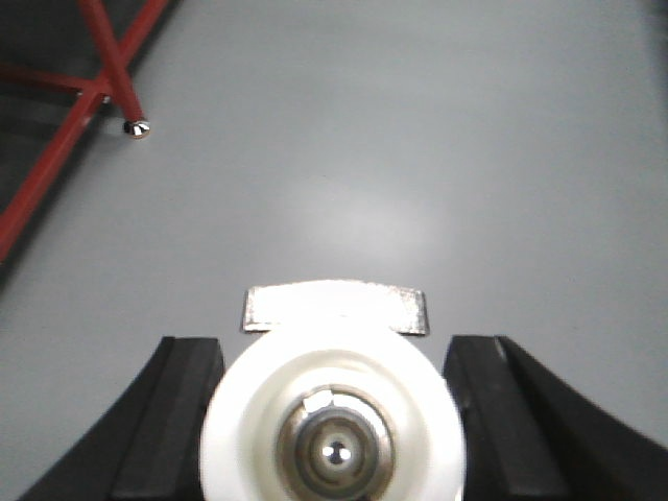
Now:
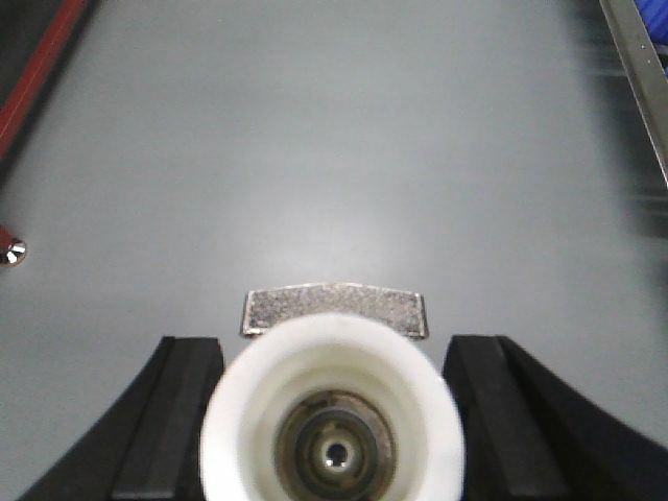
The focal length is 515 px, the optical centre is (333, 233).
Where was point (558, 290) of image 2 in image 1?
[631, 256]
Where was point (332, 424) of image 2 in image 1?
moved
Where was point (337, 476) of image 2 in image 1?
moved
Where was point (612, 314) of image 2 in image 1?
out of view
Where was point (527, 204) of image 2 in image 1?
[609, 177]
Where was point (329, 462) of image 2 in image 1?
moved
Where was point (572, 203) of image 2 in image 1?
[654, 181]
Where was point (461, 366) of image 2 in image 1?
on the gripper
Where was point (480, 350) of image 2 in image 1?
on the gripper
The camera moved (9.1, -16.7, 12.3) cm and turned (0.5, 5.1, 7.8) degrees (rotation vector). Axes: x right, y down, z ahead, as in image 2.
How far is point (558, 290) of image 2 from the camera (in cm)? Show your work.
In image 1: (631, 256)
Lens distortion: small
Without the rotation = (631, 256) rotated by (-0.5, -5.1, -7.8) degrees = (573, 224)
Disparity in y = 224 - 290 = -66 px
Pixels from centre = 224 - 233 = -9 px
Depth = (focal length * move down - pixels from centre * move ahead) / disparity = (515 * (-16.7) - (-9) * 12.3) / (-66) = (-8600.5 - (-110.7)) / (-66) = -8489.8 / (-66) = 128.6 cm
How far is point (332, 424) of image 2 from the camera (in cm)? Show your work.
In image 1: it moved, so can't triangulate
Depth by eye ~ 11.1 cm
